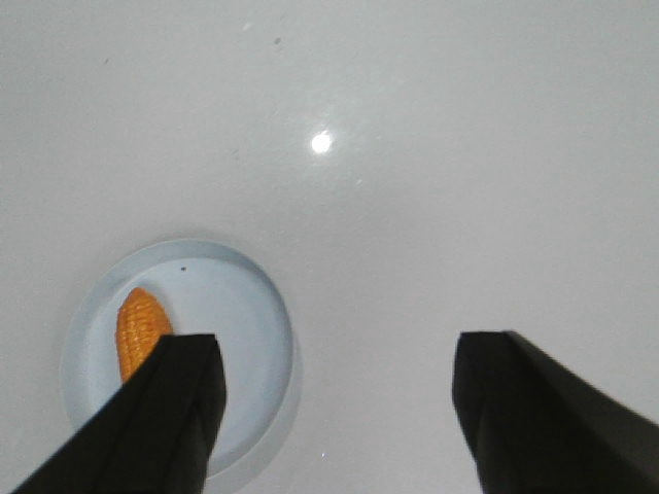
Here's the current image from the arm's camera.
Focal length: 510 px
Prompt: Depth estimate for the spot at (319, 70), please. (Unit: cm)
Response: I'd say 46.6 centimeters.

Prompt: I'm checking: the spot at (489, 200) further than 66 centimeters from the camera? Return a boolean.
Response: False

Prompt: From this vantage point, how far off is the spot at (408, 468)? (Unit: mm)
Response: The depth is 372 millimeters.

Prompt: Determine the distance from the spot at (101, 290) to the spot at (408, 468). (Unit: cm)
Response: About 27.7 centimeters.

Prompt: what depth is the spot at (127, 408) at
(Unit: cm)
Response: It's 8.7 centimeters away.

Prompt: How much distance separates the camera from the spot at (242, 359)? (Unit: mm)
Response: The depth is 399 millimeters.

